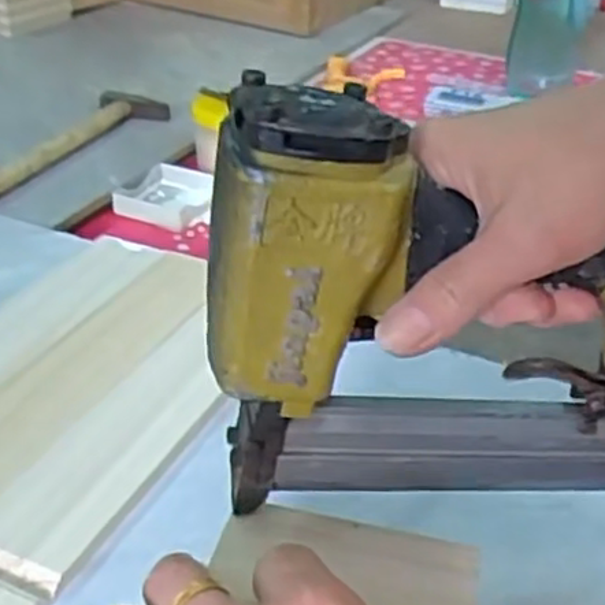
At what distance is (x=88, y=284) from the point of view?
611 millimetres

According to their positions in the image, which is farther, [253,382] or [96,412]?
[96,412]

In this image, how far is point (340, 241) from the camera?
27.7cm

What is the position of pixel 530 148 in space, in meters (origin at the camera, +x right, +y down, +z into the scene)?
(0.076, -0.052, 0.286)

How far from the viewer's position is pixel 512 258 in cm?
28.3

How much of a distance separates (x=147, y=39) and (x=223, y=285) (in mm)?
899

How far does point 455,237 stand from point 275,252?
2.63 inches

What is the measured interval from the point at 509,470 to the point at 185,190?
1.643 feet

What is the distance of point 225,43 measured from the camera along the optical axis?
110.8cm

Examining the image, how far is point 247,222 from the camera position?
0.880 ft

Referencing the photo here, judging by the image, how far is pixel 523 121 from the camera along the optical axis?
29.9cm

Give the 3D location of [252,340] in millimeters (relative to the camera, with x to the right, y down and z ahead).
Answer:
(-16, 12, 292)

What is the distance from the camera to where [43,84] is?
953 mm

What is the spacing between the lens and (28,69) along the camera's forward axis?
3.296 ft

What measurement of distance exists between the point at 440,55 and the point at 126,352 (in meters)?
0.756

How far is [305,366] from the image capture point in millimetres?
301

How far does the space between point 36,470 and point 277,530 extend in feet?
0.524

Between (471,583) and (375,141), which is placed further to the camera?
(471,583)

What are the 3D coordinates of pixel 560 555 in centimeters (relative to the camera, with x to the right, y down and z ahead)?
(12.4, 12.1, 42.8)

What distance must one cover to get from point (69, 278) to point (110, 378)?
0.413 ft

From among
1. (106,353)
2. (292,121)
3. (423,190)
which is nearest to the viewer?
(292,121)

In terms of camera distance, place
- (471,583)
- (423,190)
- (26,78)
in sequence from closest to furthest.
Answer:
(423,190)
(471,583)
(26,78)
